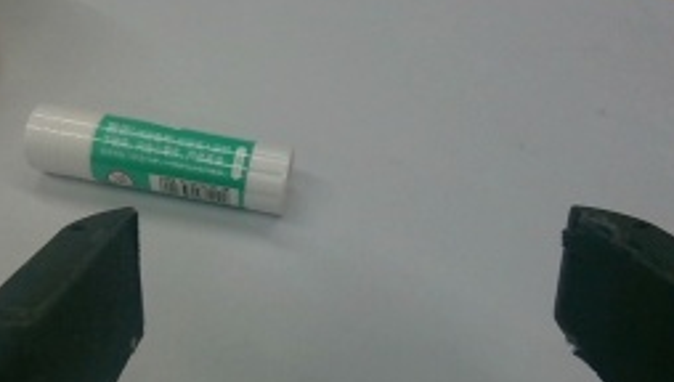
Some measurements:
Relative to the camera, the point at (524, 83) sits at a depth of 28.5 cm.
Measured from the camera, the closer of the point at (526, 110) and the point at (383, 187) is the point at (383, 187).
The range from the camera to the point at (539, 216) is 23.7 cm.
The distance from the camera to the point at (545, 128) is 26.9 cm.
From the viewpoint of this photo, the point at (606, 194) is 25.0 cm away.
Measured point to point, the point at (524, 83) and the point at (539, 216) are 7.9 cm apart.
